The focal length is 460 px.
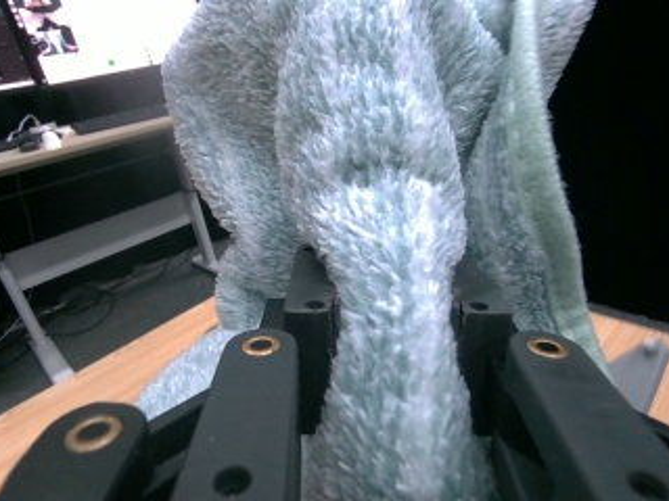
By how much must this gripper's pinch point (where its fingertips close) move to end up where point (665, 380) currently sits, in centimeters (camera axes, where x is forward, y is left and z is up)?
(27.1, -27.3, -10.4)

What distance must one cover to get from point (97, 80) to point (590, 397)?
74.52 inches

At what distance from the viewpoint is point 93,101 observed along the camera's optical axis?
1674 mm

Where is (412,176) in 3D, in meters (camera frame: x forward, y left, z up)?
(0.082, -0.014, 0.013)

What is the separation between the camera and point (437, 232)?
8.1 centimetres

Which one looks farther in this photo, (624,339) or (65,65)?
(65,65)

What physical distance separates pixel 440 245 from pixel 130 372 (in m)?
0.494

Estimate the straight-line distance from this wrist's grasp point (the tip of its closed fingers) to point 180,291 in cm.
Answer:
192.9

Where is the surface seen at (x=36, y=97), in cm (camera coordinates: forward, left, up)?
(157.0, 104.1, 53.7)

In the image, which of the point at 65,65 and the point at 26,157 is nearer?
the point at 26,157

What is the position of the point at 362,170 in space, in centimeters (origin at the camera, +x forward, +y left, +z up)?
(8.1, -0.5, 1.4)

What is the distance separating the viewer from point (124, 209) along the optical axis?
1846 mm

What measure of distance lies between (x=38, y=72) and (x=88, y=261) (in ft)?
2.275

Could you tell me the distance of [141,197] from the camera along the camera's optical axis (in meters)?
1.876

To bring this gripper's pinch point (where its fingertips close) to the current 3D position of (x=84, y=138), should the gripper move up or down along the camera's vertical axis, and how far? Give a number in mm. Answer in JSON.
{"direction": "up", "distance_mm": 348}

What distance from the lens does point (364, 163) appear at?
8.1 centimetres

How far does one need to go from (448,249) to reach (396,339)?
20 mm

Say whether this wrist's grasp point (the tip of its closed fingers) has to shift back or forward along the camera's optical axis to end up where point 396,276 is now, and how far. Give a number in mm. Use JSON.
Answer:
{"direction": "back", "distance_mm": 36}

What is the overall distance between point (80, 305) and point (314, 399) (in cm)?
214.1

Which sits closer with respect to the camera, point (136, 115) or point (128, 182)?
point (136, 115)

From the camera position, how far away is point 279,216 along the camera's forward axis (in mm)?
112

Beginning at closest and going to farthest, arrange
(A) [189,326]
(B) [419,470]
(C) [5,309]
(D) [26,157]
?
(B) [419,470], (A) [189,326], (D) [26,157], (C) [5,309]

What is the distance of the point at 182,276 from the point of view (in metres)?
2.044

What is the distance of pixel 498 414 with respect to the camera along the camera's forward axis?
73 millimetres

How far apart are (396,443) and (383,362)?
0.041ft

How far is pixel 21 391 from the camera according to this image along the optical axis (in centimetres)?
147.2

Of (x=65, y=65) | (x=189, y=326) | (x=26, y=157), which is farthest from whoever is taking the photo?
(x=65, y=65)
